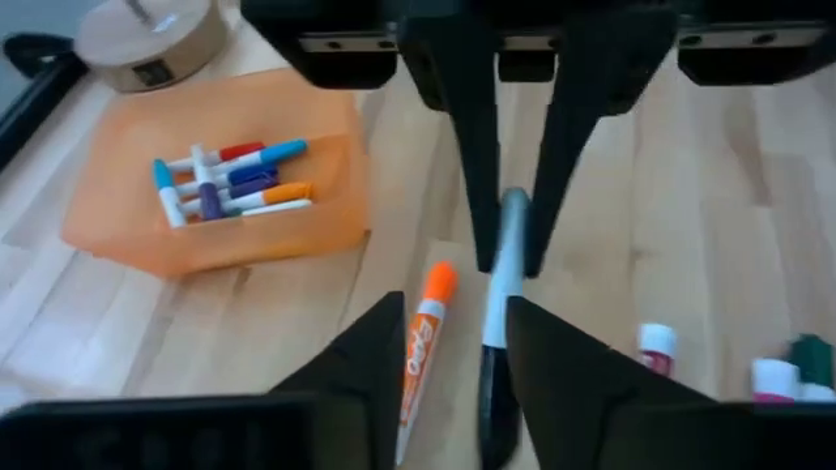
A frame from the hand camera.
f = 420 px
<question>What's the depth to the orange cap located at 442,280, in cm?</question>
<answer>27.5</answer>
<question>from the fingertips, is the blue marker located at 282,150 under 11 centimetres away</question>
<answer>Nope</answer>
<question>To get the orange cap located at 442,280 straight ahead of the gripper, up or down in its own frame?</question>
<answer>down</answer>
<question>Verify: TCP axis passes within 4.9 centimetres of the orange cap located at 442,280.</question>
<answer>Nope</answer>
